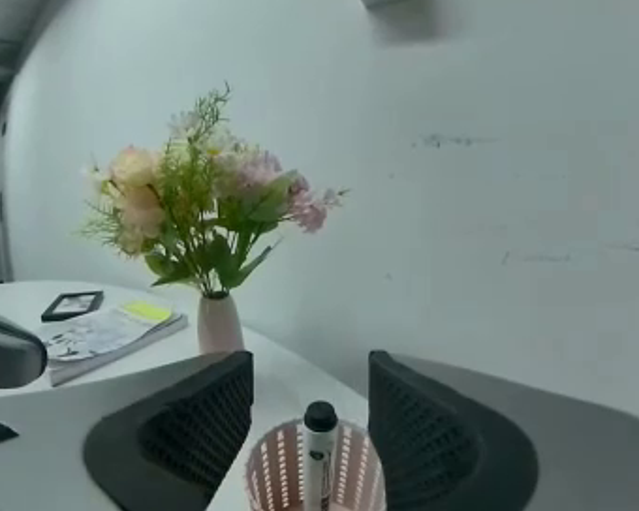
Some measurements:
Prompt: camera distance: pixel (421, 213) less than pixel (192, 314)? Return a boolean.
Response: true

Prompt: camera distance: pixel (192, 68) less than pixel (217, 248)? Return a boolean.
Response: false

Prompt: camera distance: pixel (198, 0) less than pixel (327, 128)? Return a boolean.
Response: false

